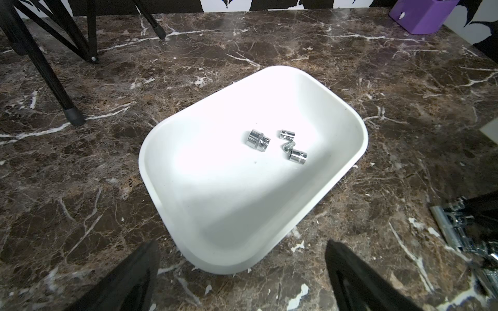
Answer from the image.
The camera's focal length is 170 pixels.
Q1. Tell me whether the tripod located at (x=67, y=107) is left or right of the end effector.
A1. left

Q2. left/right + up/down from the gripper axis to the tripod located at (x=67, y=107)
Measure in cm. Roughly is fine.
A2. left: 24 cm; up: 3 cm

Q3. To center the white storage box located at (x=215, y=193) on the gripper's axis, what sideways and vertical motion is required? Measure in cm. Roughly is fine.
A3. left: 4 cm; down: 6 cm

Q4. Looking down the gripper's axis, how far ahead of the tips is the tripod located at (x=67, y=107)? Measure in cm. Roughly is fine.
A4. ~18 cm

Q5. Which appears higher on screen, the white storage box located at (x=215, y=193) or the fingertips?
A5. the white storage box located at (x=215, y=193)

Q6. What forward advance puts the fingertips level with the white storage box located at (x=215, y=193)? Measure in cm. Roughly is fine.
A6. ~11 cm

